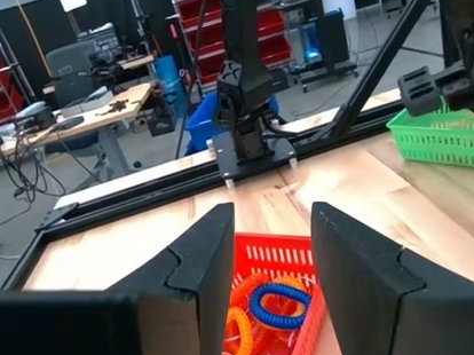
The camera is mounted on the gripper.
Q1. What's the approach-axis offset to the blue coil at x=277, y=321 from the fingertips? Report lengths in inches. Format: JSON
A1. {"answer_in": 5.2}

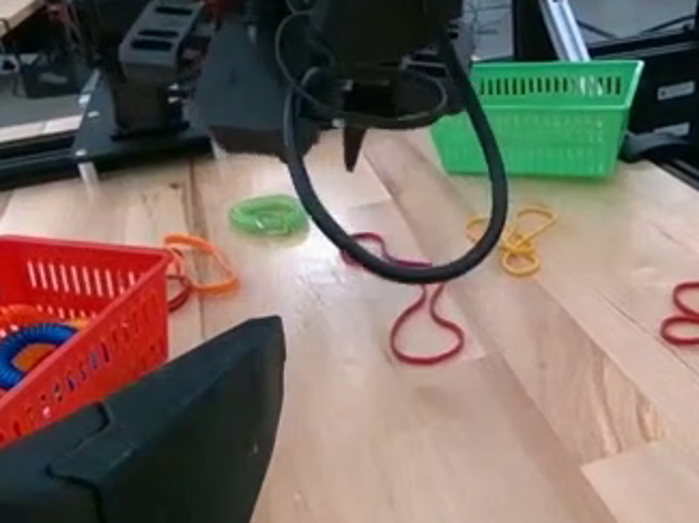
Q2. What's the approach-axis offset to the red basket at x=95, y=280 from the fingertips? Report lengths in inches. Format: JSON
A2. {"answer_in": 8.7}

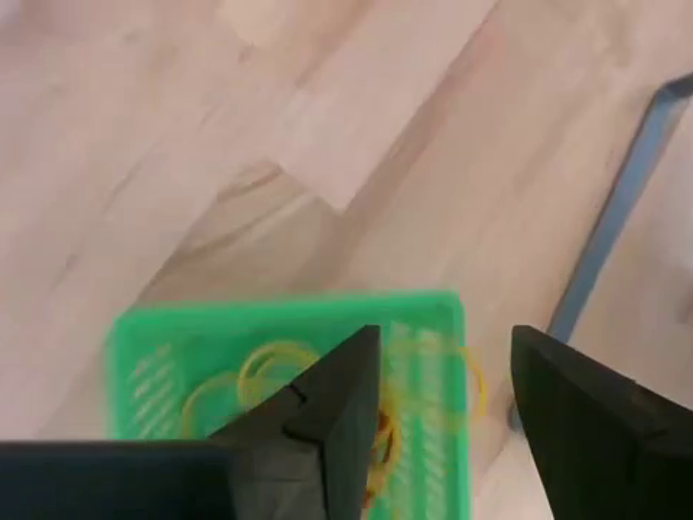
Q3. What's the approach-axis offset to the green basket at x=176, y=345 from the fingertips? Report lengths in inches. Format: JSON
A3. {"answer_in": 2.4}

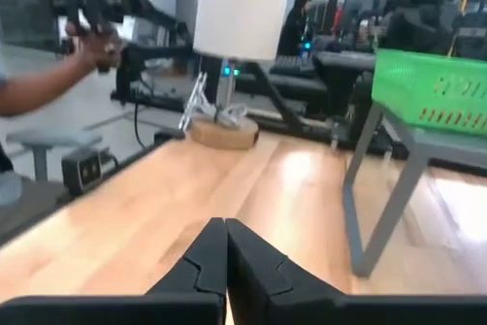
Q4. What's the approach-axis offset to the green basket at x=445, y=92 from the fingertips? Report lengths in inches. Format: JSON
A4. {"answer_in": 7.0}

